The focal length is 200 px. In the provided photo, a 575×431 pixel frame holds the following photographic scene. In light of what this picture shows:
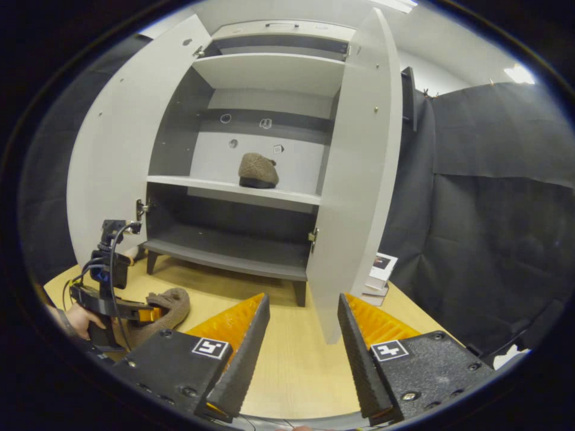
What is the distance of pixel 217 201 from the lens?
25.81 inches

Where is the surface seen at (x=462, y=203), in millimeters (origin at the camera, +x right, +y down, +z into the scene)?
(920, -80, 695)

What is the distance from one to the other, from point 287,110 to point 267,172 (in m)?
0.387

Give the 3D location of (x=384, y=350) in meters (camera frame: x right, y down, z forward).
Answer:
(0.041, 0.068, 0.056)

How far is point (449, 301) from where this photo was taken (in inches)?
26.96

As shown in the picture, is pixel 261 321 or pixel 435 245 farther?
pixel 435 245

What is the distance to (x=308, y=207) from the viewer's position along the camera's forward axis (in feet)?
2.128

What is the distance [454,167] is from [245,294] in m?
1.198

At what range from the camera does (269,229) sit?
663 millimetres

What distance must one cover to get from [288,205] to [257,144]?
278mm

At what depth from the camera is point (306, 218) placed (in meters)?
0.653

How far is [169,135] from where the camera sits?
0.445 metres

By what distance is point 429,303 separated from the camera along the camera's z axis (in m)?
0.820

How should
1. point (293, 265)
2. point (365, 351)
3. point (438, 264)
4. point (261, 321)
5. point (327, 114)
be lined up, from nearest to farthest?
point (365, 351) → point (261, 321) → point (293, 265) → point (327, 114) → point (438, 264)

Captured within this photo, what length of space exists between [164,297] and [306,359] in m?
0.309

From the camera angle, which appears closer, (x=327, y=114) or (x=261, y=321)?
(x=261, y=321)

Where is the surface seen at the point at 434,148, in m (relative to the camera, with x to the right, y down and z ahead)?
(0.902, -0.493, 0.859)

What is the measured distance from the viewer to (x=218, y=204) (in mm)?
657

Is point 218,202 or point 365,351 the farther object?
point 218,202

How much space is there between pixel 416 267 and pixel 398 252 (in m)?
0.213

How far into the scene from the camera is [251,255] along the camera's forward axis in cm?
47.1

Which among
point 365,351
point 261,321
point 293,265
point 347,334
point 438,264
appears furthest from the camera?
point 438,264

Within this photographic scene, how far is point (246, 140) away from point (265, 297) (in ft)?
2.116
